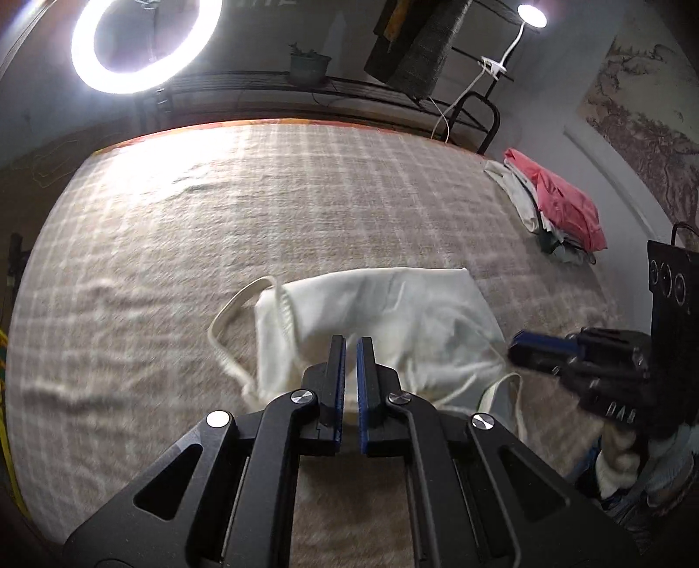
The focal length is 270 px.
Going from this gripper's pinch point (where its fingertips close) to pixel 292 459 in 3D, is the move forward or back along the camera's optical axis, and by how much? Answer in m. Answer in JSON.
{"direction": "back", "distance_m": 0.071}

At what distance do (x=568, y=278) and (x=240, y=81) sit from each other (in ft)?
3.839

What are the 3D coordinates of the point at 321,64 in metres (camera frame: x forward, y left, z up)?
(0.727, 0.098, 0.745)

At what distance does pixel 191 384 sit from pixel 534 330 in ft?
1.251

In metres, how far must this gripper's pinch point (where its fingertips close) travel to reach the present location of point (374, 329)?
0.096

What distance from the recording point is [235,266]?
0.244 meters

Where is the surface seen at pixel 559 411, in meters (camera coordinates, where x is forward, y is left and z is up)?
(0.225, -0.259, -0.166)

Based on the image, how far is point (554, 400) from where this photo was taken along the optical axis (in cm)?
23.3

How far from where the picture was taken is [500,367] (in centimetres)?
22.7

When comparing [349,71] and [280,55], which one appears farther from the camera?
[349,71]

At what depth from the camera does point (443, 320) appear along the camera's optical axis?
246mm

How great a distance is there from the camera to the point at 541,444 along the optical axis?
20.0 centimetres

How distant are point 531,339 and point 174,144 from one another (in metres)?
0.523

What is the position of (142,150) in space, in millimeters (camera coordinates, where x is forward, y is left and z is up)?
(316, 346, 211)

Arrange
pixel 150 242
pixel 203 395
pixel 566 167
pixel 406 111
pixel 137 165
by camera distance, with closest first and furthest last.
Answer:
1. pixel 203 395
2. pixel 150 242
3. pixel 137 165
4. pixel 566 167
5. pixel 406 111

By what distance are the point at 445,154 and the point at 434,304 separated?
376mm

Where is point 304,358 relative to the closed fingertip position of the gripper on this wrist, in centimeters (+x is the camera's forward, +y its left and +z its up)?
(5.8, 3.3, -2.5)

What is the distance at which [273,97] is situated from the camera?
103.4 centimetres

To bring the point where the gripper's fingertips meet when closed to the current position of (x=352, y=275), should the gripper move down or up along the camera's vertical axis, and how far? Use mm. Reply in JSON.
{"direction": "up", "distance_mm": 36}

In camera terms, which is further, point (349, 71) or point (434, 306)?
point (349, 71)

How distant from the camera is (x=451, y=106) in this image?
1.088m

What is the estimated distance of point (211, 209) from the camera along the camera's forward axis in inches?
10.85

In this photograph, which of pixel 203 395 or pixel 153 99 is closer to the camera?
pixel 203 395

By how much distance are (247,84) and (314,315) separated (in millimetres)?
938

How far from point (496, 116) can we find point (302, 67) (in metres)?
0.848

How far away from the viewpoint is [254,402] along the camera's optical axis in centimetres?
16.5

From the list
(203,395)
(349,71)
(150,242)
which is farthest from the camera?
(349,71)
